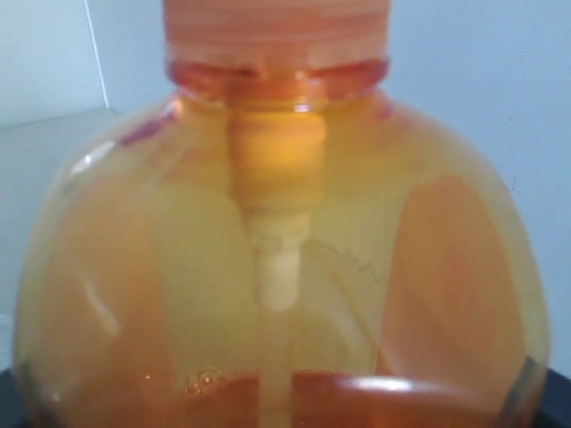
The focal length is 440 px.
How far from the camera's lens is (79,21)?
28.08 inches

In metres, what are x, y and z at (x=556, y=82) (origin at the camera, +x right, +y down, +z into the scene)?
(0.133, -0.055, 0.217)

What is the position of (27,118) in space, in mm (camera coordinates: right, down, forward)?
(-412, -123, 712)

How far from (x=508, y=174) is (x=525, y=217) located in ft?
0.09

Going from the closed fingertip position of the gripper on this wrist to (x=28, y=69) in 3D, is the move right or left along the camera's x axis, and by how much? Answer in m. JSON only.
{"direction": "left", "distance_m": 0.396}

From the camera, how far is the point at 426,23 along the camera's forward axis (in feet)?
0.85

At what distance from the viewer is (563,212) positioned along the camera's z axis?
23.4 cm

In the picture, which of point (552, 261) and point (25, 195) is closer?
point (552, 261)

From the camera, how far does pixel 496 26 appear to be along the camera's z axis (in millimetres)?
231

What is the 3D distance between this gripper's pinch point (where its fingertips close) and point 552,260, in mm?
196

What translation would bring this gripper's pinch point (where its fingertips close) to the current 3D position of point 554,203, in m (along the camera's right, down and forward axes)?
(0.144, -0.027, 0.116)

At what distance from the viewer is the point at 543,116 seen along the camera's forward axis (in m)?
0.23

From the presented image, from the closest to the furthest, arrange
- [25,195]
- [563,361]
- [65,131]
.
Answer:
[563,361]
[25,195]
[65,131]

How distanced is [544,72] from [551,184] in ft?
0.19

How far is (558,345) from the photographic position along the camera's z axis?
262 millimetres

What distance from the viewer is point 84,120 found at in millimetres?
729

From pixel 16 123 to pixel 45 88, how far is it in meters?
0.07

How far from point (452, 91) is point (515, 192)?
0.223 ft

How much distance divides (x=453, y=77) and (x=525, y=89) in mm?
41

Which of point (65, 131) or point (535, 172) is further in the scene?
point (65, 131)

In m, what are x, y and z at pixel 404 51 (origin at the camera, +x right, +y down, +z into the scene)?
(0.075, -0.090, 0.276)

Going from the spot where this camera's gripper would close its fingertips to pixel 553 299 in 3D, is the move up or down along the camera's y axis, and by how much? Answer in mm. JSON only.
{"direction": "down", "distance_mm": 28}

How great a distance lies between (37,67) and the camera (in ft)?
2.29

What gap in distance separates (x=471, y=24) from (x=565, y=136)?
0.251 feet

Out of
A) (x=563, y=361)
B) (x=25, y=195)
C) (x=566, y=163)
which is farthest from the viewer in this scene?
(x=25, y=195)

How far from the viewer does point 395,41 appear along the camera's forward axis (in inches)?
11.04
